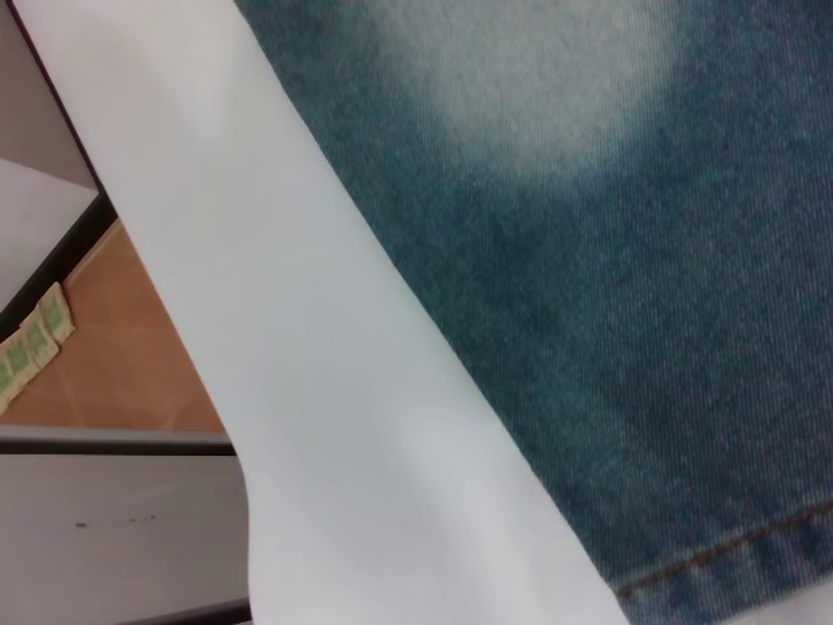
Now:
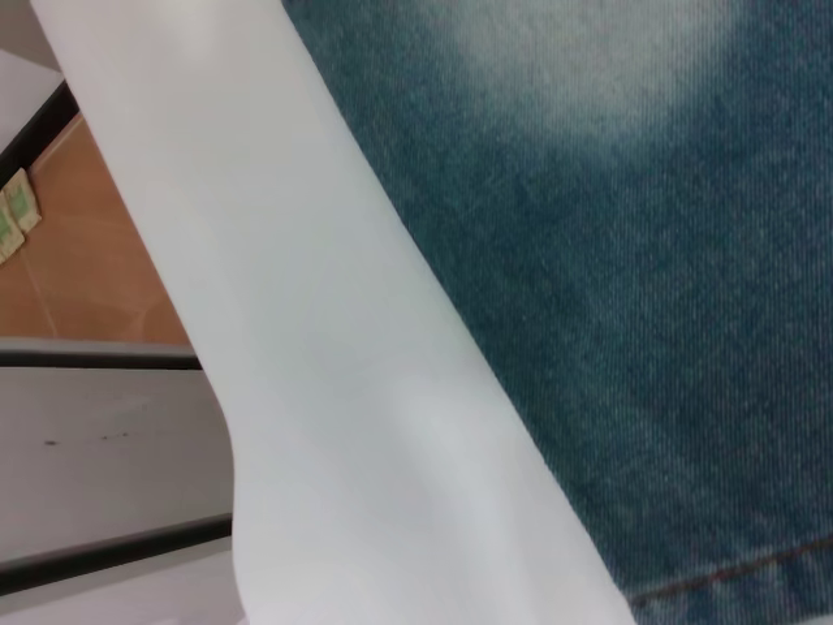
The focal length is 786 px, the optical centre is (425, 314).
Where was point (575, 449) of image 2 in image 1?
[559, 456]
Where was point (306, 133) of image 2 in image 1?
[307, 194]
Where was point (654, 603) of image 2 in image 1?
[638, 592]
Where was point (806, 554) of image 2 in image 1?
[775, 532]
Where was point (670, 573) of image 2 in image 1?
[651, 562]
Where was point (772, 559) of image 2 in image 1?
[743, 539]
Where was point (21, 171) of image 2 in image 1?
[56, 284]
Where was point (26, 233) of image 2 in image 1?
[60, 344]
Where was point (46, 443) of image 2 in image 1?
[76, 524]
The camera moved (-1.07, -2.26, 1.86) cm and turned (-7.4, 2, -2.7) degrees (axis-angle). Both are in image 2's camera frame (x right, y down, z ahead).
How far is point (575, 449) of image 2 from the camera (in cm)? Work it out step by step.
In image 1: (559, 456)
Lens distortion: small
Corrected for the turn = (559, 456) rotated by (7.4, -2, 2.7) degrees = (525, 358)
Shift in y = 358 - 449 = -91 px
Pixels from centre = 358 - 314 = 44 px
Depth = (focal length * move down - pixels from centre * move ahead) / shift = (786 * (-2.26) - 44 * 1.86) / (-91) = (-1776.36 - 81.84) / (-91) = -1858.2 / (-91) = 20.4 cm
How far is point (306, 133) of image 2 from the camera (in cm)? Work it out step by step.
In image 1: (307, 194)
Lens distortion: small
Corrected for the turn = (307, 194) rotated by (7.4, -2, 2.7) degrees = (283, 80)
Shift in y = 80 - 133 = -53 px
Pixels from centre = 80 - 314 = -234 px
Depth = (focal length * move down - pixels from centre * move ahead) / shift = (786 * (-2.26) - (-234) * 1.86) / (-53) = (-1776.36 - (-435.24)) / (-53) = -1341.12 / (-53) = 25.3 cm
